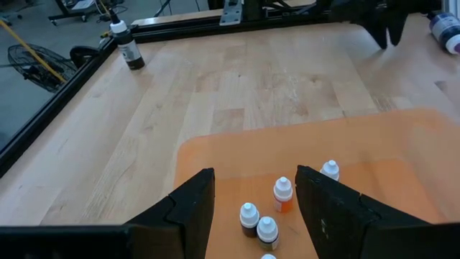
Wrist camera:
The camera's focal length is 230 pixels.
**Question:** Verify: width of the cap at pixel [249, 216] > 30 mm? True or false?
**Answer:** false

